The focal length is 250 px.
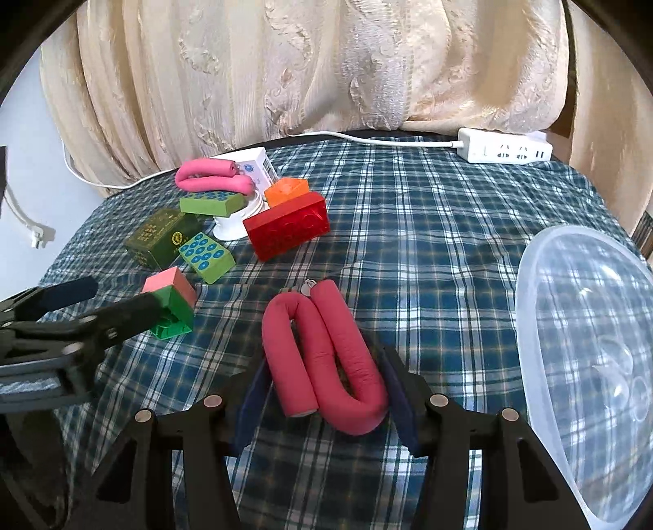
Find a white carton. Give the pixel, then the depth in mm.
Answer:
(255, 166), 212 mm

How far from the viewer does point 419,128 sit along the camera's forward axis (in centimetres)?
31.8

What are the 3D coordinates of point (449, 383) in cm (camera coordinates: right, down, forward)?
(6.3, 5.0, 11.2)

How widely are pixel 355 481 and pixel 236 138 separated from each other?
21.44 inches

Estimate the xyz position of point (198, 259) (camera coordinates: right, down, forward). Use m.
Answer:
(-0.107, -0.022, 0.187)

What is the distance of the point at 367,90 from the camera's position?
27.7 cm

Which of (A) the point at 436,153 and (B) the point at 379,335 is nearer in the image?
(B) the point at 379,335

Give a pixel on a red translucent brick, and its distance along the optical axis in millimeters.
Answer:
(287, 229), 186 millimeters

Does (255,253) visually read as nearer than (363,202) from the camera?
Yes

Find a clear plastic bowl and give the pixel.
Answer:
(587, 367)

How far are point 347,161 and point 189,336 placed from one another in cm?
27.2

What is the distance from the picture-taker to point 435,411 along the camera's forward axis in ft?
0.226

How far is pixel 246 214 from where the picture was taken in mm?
216

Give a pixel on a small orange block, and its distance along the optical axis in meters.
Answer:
[285,189], 0.227 meters

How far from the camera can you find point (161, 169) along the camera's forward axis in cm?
48.3

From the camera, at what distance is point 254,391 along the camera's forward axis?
8.5cm

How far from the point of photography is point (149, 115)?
34.9 centimetres

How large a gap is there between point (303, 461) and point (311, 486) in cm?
1.4

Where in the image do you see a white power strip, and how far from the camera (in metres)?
(506,151), 0.251 metres

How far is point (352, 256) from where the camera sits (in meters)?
0.182

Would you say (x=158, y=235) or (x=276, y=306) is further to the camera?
(x=158, y=235)

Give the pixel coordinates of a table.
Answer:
(429, 244)

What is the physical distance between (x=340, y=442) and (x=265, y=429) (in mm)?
39
